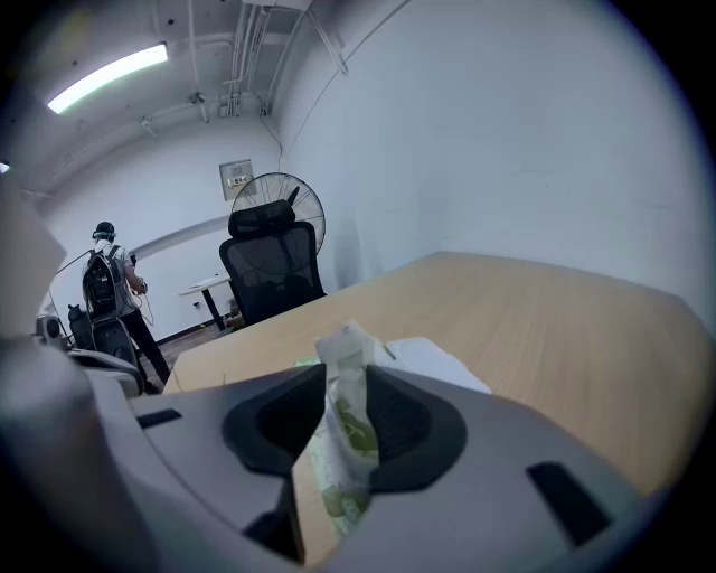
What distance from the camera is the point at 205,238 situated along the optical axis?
6.084ft

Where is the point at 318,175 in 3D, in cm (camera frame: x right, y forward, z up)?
(-30.8, 141.8, 105.4)

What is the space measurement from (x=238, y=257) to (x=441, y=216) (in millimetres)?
1014

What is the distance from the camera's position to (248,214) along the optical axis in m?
0.775

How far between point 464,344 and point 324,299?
33.5 centimetres

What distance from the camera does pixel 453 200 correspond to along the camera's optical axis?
1.971 ft

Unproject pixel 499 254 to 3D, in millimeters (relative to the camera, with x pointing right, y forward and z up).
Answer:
(566, 516, 121)

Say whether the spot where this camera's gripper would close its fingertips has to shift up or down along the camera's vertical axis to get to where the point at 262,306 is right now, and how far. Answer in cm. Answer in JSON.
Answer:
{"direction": "down", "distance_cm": 5.2}

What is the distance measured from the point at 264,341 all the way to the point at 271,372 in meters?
0.096

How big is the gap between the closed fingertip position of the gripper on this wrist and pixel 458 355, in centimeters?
17.5

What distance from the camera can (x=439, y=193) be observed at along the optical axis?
0.640 metres

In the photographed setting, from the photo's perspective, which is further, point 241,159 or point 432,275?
point 241,159

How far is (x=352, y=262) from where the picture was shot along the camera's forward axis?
4.700 feet

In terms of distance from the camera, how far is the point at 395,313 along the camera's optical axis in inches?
12.50

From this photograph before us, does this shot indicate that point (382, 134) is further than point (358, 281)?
No

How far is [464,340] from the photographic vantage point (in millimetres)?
212

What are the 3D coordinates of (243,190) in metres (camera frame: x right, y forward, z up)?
(-0.795, 1.029, 0.708)

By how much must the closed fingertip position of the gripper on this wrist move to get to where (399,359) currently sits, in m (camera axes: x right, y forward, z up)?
(0.054, 0.044, -0.017)

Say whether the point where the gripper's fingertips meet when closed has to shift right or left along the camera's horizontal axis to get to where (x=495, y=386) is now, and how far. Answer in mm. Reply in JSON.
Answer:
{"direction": "right", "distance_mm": 165}

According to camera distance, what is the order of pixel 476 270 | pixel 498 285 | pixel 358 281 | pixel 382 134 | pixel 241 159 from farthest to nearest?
pixel 241 159, pixel 358 281, pixel 382 134, pixel 476 270, pixel 498 285

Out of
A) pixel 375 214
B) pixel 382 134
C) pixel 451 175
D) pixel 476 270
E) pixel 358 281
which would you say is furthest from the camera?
pixel 358 281

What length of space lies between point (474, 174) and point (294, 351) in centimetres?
80.8

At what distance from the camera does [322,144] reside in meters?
1.198

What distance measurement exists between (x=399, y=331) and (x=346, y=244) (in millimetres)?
1240

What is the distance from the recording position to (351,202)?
1170 millimetres

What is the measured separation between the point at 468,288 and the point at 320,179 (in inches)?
61.59

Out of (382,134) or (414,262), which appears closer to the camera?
(414,262)
